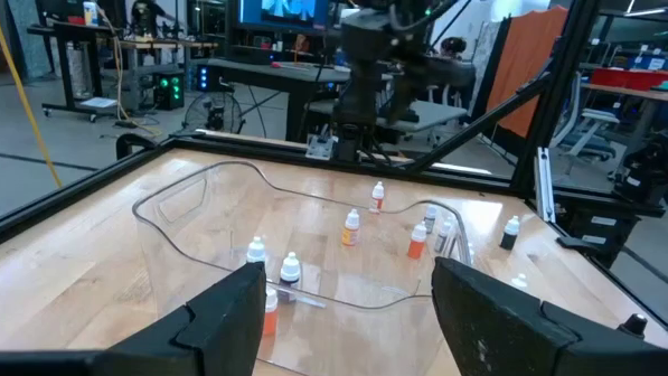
L/R offset to the white cap at column 291, row 263 from the tips, in cm?
Answer: Left: 3.2 centimeters.
Would a 40 centimeters advance of the TCP along its approach vector fall short of the white cap at column 291, row 263?
Answer: Nope.
